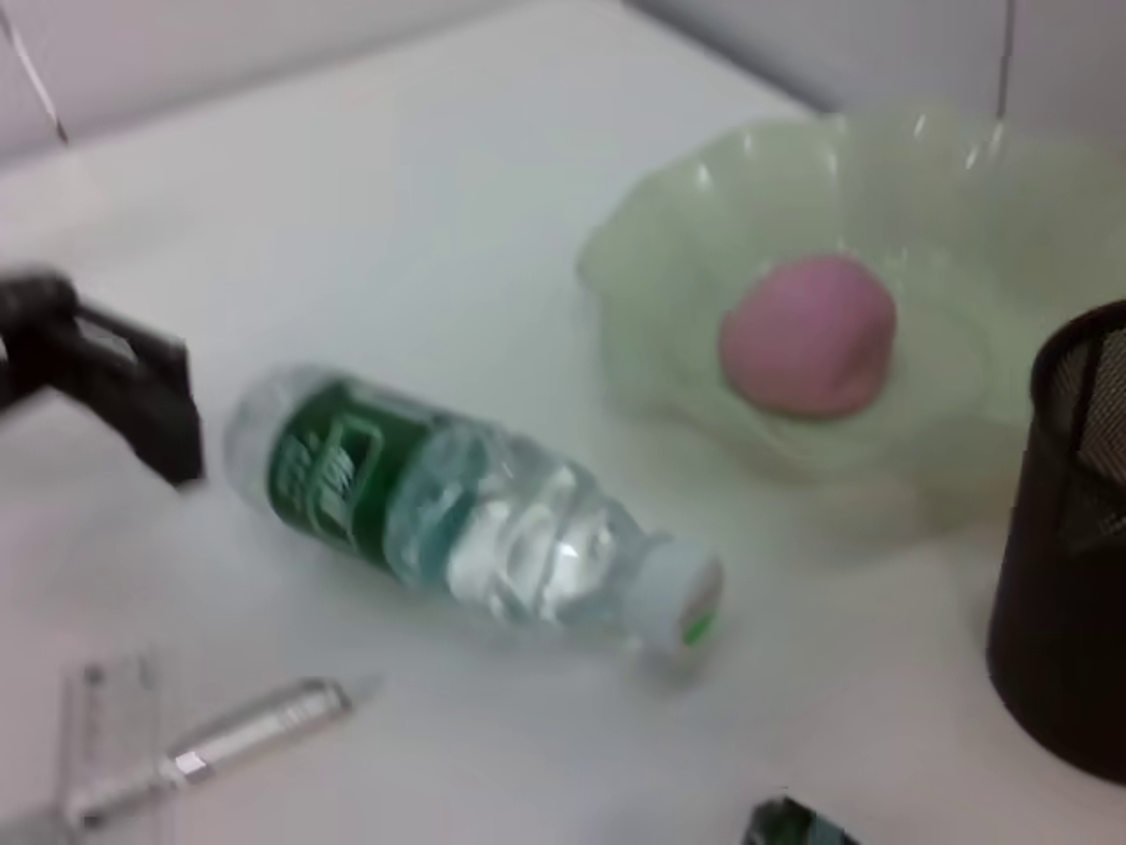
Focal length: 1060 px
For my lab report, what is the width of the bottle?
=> Around 56 mm.
